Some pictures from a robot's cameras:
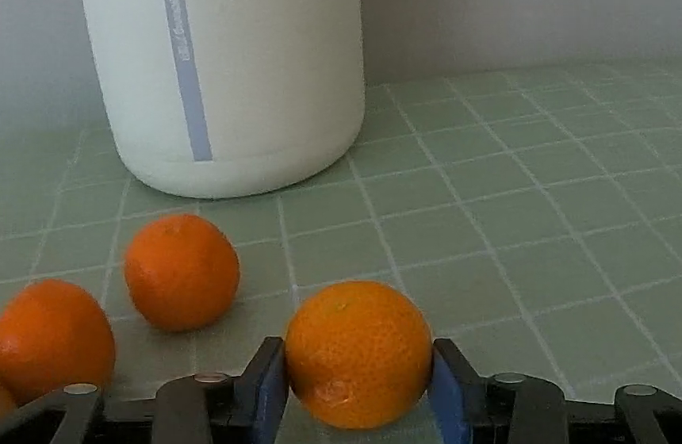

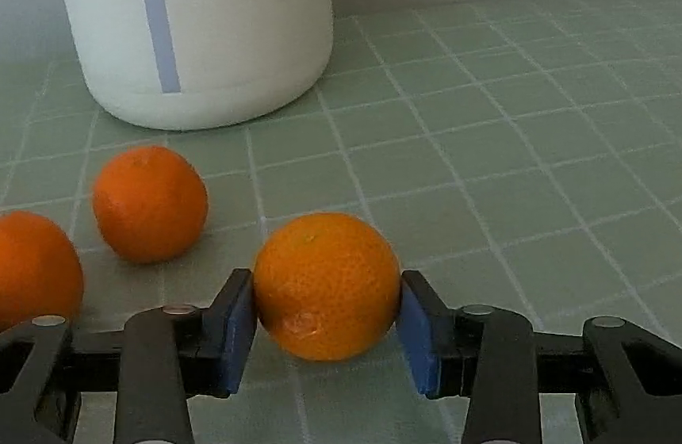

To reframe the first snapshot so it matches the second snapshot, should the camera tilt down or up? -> down
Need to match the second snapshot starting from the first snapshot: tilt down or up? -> down
